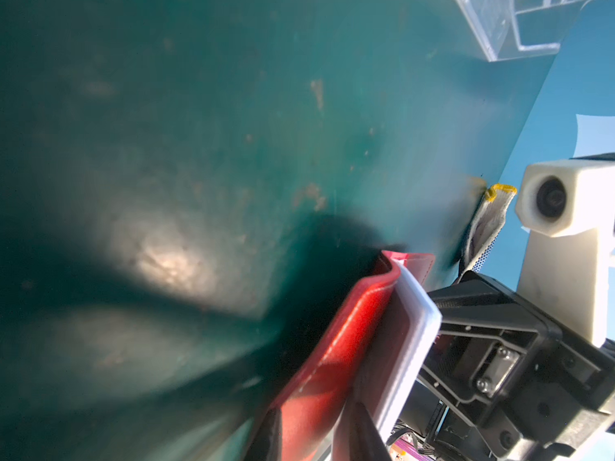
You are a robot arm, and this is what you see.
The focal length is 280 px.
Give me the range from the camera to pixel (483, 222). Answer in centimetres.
About 40.7 cm.
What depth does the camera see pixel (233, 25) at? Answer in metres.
Estimated at 0.045 m.
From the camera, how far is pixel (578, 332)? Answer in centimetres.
That's 13.6 cm.
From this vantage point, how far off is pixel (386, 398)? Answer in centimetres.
Maybe 8.7 cm.
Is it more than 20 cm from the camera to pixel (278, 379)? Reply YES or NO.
NO
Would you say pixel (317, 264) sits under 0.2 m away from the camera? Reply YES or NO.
YES
